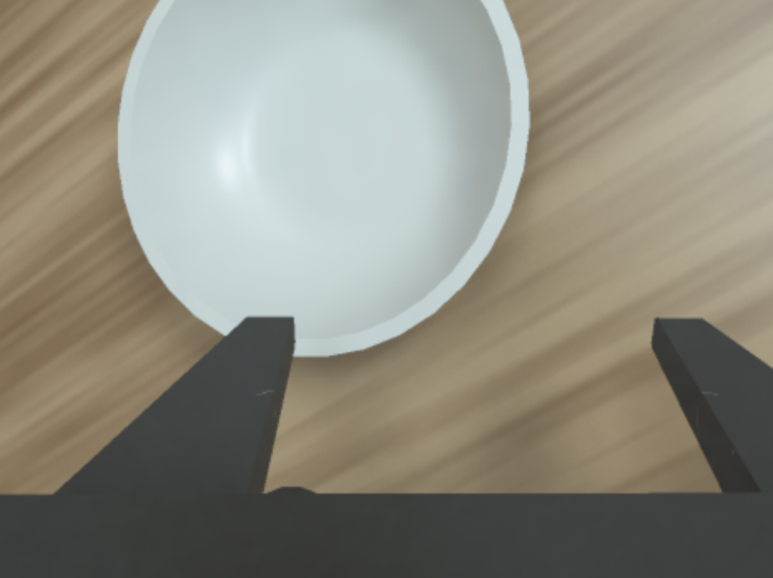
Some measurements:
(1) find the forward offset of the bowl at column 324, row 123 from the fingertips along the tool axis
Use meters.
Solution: 0.066
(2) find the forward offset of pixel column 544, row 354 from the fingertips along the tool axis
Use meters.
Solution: 0.035
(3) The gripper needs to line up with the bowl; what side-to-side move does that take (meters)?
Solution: 0.026 to the left
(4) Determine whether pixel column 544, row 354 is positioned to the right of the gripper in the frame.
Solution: yes
